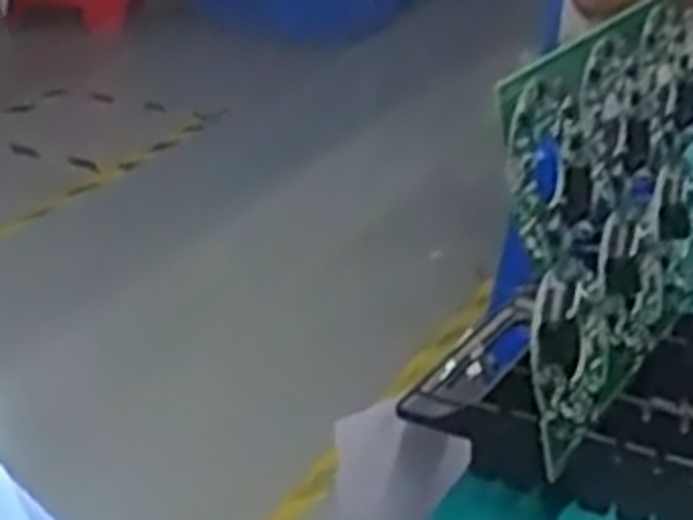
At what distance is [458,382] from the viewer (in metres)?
0.58

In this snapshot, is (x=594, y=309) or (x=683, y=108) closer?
(x=594, y=309)

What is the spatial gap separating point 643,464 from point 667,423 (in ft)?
0.08

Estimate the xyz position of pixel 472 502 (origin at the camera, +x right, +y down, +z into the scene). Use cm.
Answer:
(5.1, 9.8, 54.1)

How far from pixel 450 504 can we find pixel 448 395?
47 millimetres

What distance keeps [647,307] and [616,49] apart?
0.381 ft

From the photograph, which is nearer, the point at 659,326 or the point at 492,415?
the point at 492,415

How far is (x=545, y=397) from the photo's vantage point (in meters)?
0.48

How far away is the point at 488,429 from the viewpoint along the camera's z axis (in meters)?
0.53

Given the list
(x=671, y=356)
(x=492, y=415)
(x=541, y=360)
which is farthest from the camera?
(x=671, y=356)

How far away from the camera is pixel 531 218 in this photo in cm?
47.1

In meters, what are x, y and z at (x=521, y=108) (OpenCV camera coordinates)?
(0.060, -0.052, 0.464)

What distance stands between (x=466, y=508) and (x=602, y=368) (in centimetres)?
7.8

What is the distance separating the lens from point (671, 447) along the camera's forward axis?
498mm

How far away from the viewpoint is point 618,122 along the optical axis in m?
0.54

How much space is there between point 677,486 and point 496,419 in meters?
0.07

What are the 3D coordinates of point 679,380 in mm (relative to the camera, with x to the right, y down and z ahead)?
(143, 52, 581)

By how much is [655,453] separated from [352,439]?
0.425 feet

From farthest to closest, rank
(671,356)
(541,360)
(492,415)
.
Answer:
1. (671,356)
2. (492,415)
3. (541,360)

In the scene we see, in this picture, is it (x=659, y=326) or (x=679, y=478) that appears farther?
(x=659, y=326)

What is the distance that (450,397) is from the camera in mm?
564

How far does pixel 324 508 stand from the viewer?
1.65m

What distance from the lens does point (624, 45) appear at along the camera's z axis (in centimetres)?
53.5
